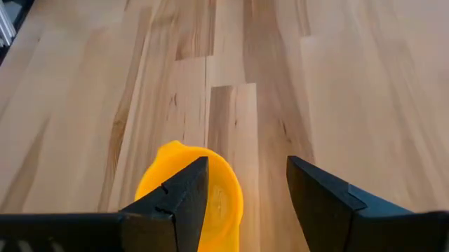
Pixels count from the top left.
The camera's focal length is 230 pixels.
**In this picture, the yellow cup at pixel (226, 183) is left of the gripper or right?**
Going by the photo, left.

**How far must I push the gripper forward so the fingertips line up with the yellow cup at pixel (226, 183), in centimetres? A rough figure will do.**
4 centimetres in the pointing direction.

